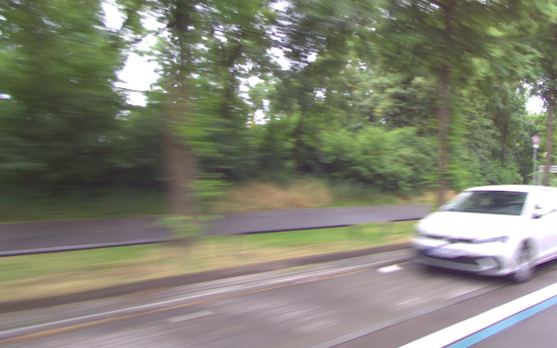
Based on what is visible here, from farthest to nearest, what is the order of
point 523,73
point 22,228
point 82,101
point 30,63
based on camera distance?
point 523,73 > point 82,101 > point 30,63 > point 22,228

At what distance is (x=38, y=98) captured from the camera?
40.8 ft

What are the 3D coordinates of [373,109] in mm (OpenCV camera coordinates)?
(6409, -4146, 28023)

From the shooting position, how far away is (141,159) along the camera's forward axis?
1214cm

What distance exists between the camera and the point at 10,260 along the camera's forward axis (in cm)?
607

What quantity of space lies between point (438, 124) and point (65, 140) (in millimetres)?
9970

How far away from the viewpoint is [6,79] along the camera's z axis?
11.1 meters

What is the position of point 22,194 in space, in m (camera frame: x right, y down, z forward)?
(-5.89, 0.45, 10.05)

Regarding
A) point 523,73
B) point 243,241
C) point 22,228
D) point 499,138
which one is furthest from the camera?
point 499,138

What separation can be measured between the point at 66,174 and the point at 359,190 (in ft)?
35.2

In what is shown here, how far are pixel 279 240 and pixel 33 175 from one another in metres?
7.62

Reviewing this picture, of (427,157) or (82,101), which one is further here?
(427,157)

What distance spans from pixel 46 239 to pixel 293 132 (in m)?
12.2

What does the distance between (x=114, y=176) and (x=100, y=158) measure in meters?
1.61

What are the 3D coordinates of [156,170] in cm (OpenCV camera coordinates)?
(-420, -11, 1491)

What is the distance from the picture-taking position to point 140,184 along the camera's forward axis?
1230 centimetres

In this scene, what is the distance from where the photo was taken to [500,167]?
41.6 metres

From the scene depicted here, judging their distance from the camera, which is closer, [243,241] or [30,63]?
[243,241]

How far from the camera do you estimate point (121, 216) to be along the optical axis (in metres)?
10.9

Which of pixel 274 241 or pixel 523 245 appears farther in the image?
pixel 274 241

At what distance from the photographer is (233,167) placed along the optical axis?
1487 cm

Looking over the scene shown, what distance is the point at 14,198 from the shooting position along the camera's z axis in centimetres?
1063

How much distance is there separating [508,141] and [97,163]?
4459cm
